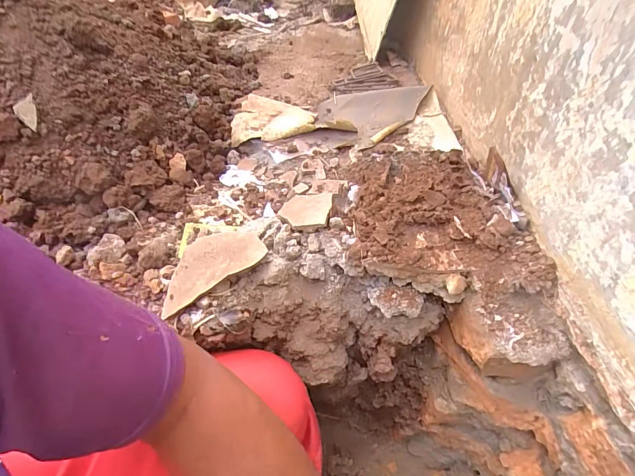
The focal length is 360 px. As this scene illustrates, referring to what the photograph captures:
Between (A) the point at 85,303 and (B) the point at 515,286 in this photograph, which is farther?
(B) the point at 515,286

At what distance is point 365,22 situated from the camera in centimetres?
96.9

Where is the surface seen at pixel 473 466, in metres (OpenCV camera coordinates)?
(0.226, 0.330, 0.523)

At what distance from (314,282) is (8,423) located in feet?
0.971

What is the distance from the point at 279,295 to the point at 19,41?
1.630 feet

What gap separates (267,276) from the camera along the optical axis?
1.377ft

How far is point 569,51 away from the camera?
1.154 ft

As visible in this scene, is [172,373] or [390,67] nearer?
[172,373]

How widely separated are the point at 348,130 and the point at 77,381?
50.6 cm

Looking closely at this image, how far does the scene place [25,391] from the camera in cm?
19.4

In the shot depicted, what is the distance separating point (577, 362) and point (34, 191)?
650mm

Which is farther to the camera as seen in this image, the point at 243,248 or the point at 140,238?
the point at 140,238

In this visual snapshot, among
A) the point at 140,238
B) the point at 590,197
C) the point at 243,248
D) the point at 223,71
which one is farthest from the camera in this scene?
the point at 223,71

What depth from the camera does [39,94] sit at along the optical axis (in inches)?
19.30

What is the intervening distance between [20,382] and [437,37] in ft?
2.568

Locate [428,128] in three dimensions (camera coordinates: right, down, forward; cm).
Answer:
(18.7, -18.4, 60.9)

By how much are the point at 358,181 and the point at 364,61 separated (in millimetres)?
483

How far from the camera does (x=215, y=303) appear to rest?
0.405 meters

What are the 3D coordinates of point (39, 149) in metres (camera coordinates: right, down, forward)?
(-0.365, -0.116, 0.476)

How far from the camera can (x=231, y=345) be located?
0.421 metres

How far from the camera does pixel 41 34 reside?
50.3 cm

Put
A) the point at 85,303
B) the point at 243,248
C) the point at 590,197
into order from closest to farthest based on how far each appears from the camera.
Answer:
the point at 85,303, the point at 590,197, the point at 243,248

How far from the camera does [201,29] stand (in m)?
1.334
